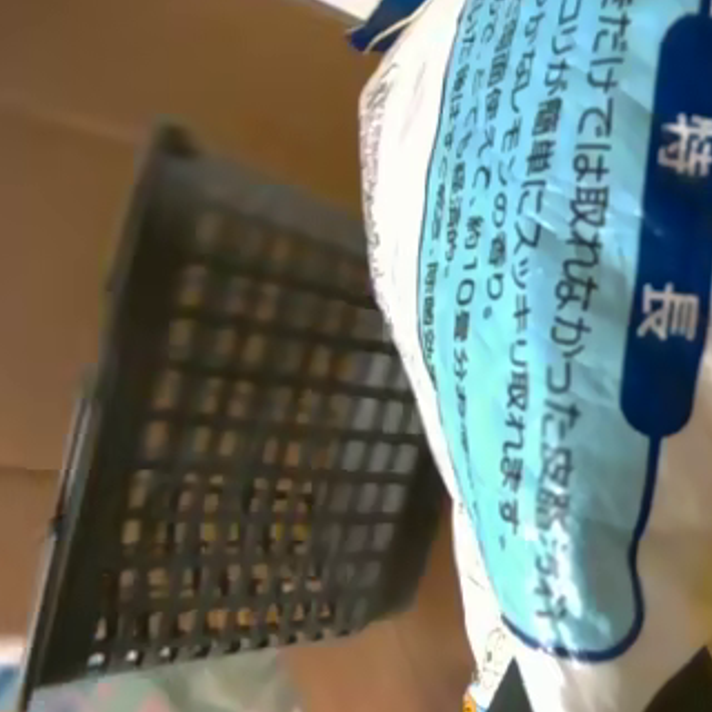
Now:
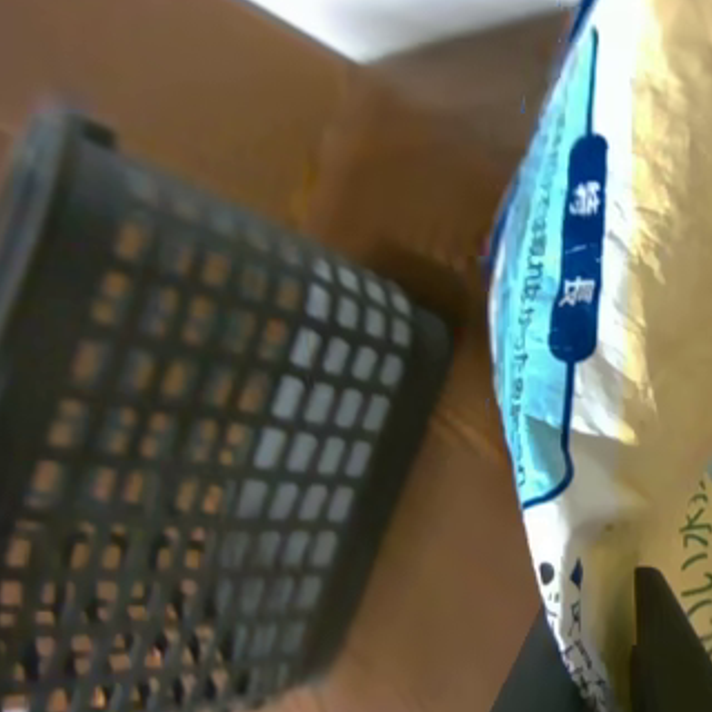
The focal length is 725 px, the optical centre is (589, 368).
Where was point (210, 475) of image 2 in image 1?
[289, 433]
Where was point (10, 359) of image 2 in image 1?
[118, 338]
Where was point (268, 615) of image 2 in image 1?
[346, 555]
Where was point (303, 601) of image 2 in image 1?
[377, 544]
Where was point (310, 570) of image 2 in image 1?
[381, 517]
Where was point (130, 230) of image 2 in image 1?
[203, 227]
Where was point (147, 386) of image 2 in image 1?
[231, 356]
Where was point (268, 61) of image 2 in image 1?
[351, 59]
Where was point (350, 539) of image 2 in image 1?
[413, 491]
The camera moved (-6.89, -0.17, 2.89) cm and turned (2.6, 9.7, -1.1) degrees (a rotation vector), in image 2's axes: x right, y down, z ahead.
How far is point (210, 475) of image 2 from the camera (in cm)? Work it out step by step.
Match in image 1: (289, 433)
Lens distortion: small
Without the rotation = (289, 433) rotated by (-2.6, -9.7, 1.1) degrees = (129, 466)
Disparity in x = 129 − 210 = -81 px
Pixels from centre = 129 − 589 = -460 px
Depth = (focal length × move right − pixels from centre × move ahead) / disparity = (725 × (-6.89) − (-460) × 2.89) / (-81) = (-4995.25 − (-1329.4)) / (-81) = -3665.85 / (-81) = 45.3 cm
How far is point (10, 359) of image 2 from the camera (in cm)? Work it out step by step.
Match in image 1: (118, 338)
Lens distortion: too large to triangulate
Depth by eye ≈ 34.5 cm
